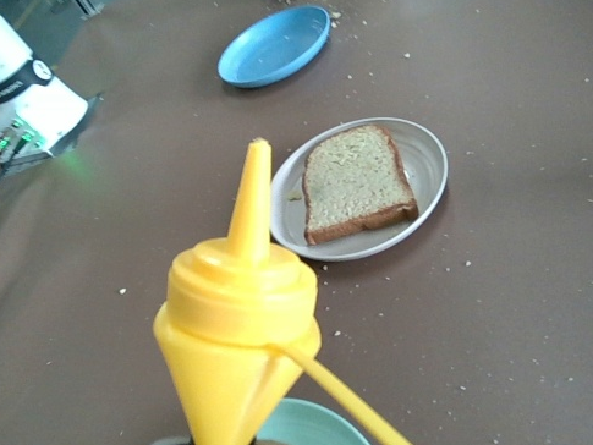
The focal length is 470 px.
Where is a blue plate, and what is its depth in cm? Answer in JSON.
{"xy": [275, 47], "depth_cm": 79.6}
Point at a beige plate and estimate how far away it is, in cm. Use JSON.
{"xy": [426, 187], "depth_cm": 47.2}
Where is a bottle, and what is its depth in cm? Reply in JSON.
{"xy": [234, 335], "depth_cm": 10.9}
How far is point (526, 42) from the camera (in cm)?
55.3
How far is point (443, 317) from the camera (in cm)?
39.7
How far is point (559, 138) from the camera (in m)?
0.453
